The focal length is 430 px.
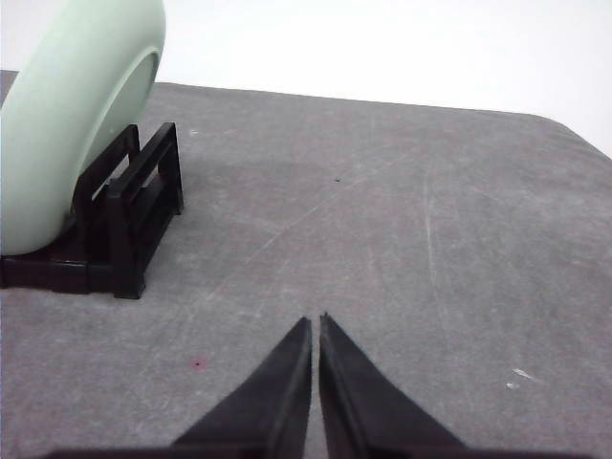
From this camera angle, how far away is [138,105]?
32.9 centimetres

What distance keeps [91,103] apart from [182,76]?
50.7 cm

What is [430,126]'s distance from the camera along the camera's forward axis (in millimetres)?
629

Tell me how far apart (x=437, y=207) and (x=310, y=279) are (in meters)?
0.176

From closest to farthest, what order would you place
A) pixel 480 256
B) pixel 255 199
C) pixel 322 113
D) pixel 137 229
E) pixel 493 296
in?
pixel 137 229
pixel 493 296
pixel 480 256
pixel 255 199
pixel 322 113

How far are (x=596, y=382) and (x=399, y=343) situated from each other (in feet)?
0.390

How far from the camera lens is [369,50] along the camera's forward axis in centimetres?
65.1

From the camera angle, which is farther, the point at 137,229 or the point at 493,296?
the point at 493,296

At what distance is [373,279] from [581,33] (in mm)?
561

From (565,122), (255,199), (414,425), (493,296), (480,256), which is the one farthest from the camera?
(565,122)

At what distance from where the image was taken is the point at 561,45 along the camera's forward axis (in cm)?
63.8

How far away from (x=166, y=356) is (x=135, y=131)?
0.179 metres

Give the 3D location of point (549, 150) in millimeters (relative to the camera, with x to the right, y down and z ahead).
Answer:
(320, -106, 592)

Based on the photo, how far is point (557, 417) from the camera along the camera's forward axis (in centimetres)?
24.0

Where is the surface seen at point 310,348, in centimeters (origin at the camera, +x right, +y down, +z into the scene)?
(-0.1, 2.9, 10.5)

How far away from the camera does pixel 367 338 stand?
27.5 centimetres

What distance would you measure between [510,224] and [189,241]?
0.963 ft

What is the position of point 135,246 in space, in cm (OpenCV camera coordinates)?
(-11.4, 1.2, 27.7)

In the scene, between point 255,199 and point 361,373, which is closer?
point 361,373

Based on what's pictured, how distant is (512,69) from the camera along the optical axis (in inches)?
25.97

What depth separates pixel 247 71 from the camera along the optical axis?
0.672 m

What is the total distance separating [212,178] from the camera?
0.436 meters

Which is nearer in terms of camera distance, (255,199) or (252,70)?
(255,199)
